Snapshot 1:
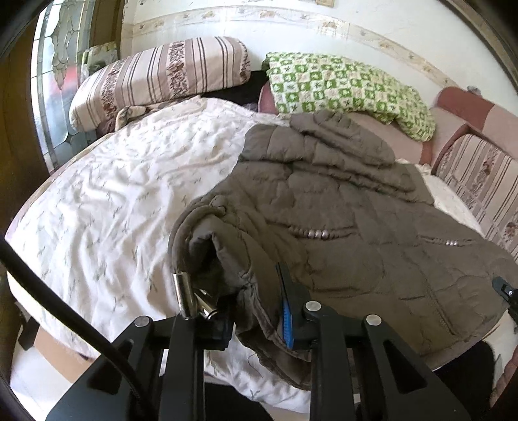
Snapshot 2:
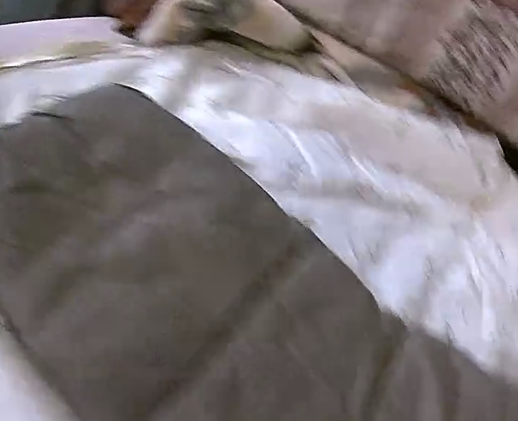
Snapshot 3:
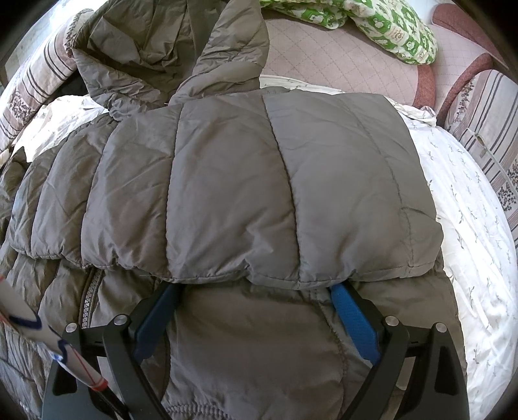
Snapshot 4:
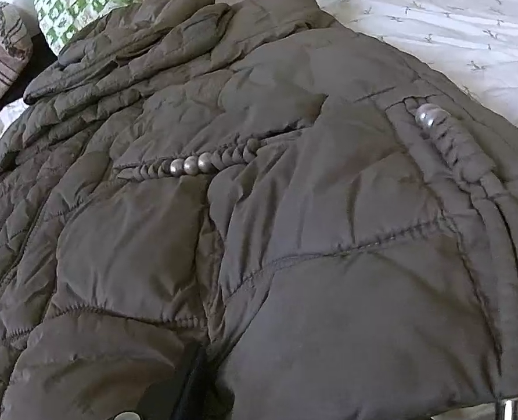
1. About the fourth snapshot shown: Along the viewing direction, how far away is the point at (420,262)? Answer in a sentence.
From the lens, the point at (420,262) is about 83 mm away.
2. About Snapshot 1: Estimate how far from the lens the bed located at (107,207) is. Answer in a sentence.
Judging by eye, the bed located at (107,207) is 254 mm from the camera.
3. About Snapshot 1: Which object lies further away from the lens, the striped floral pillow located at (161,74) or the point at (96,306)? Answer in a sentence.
Ranking the striped floral pillow located at (161,74) and the point at (96,306) by depth, the farther comes out as the striped floral pillow located at (161,74).
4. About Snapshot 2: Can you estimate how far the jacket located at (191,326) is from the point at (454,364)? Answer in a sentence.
Going straight from the point at (454,364) to the jacket located at (191,326) covers 143 mm.
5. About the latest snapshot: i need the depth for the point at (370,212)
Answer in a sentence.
Looking through the camera, the point at (370,212) is about 102 mm away.
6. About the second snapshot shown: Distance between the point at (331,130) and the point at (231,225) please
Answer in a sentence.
A straight line from the point at (331,130) to the point at (231,225) would be 172 mm long.
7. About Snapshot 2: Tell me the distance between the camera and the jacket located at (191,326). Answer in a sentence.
Measured from the camera, the jacket located at (191,326) is 166 mm away.
